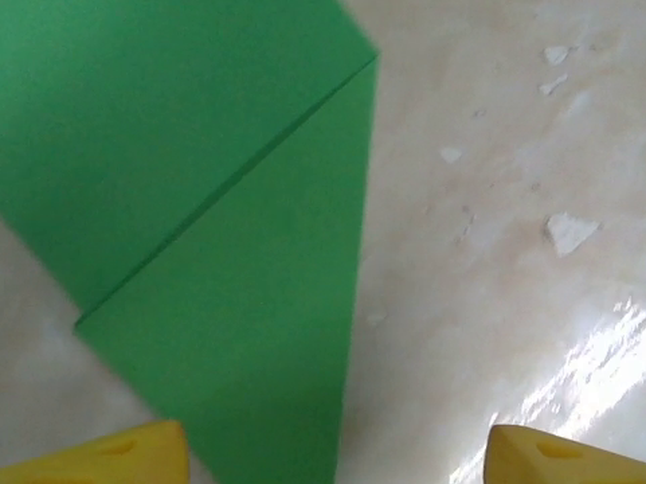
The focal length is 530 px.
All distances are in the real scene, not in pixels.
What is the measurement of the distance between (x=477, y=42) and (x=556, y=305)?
86mm

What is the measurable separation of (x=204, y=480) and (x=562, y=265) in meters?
0.122

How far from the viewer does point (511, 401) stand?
0.150 m

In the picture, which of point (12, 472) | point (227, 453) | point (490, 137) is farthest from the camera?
point (490, 137)

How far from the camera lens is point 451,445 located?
149mm

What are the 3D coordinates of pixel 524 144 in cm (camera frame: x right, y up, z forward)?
(6.2, 3.0, 16.2)

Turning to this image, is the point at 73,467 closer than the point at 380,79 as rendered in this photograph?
Yes

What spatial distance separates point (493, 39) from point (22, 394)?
0.180 meters

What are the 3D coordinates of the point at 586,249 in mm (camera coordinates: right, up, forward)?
(79, -2, 157)

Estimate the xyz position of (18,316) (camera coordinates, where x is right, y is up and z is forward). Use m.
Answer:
(-0.091, -0.022, 0.158)

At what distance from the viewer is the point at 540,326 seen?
0.503 feet

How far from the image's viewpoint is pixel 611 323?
0.153 m

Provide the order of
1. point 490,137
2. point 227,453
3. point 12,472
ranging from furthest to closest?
point 490,137 → point 227,453 → point 12,472

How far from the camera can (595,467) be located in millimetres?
73

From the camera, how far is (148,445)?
8.1cm

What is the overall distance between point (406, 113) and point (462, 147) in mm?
20

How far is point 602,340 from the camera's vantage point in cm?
15.2

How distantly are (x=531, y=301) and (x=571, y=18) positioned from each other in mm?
92

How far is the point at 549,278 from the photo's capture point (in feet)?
0.510

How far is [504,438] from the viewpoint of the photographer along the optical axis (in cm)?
8.4

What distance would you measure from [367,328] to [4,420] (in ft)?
0.359

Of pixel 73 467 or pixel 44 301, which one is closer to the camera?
pixel 73 467

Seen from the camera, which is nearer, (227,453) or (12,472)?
(12,472)
